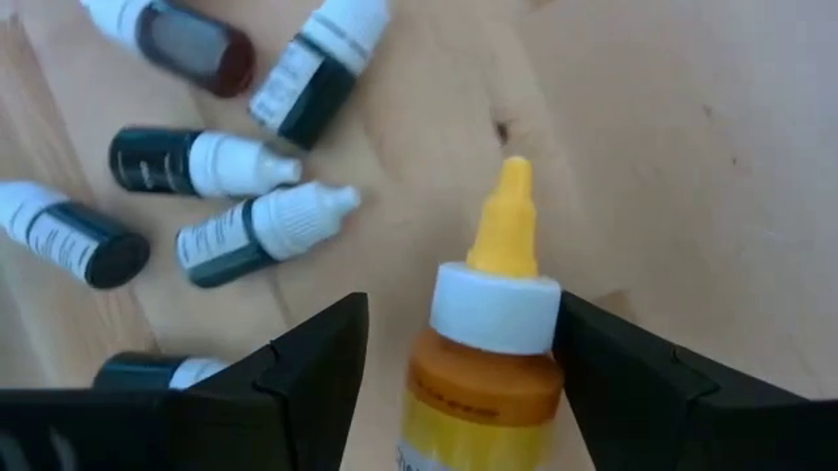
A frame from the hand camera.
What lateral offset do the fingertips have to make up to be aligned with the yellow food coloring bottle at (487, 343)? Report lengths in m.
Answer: 0.003 m to the right.
